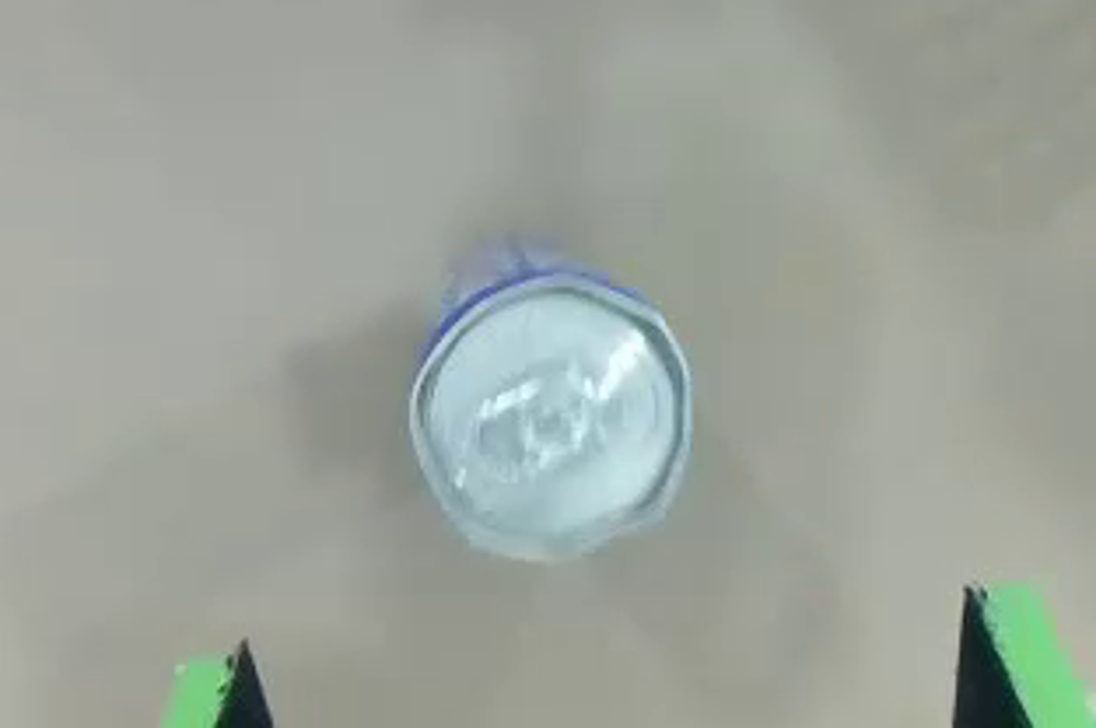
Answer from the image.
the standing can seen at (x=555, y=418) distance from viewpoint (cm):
22
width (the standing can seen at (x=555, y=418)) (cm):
5
